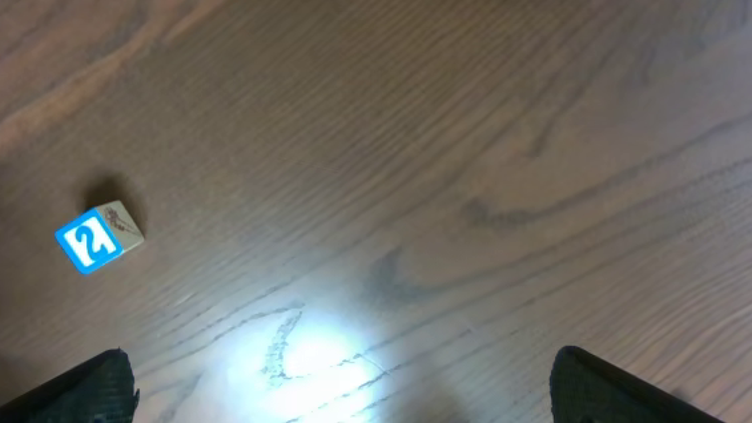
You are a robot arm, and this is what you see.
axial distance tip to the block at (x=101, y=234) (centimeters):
14.5
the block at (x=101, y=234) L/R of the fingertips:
left
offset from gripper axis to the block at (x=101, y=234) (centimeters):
left 13.3, down 3.5
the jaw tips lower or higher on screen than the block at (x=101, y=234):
lower
